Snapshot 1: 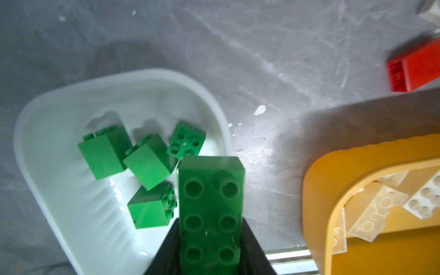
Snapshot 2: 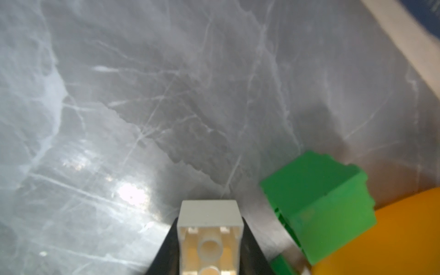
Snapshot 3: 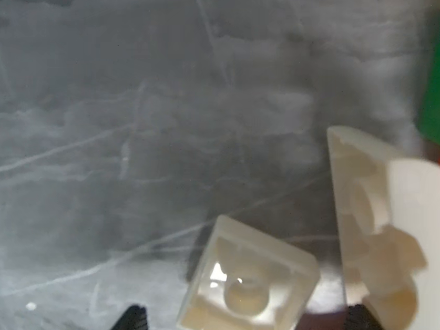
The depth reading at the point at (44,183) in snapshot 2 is 8.1 cm.
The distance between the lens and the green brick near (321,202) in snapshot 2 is 6.9 cm.
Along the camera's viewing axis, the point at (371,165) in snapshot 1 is 13.1 cm out.
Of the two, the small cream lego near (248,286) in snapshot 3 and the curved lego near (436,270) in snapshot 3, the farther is the small cream lego.
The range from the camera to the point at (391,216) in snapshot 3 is 7.0 cm.
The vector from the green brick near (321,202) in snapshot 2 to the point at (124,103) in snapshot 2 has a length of 10.4 cm.
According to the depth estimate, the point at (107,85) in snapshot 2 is 7.5 cm from the camera.
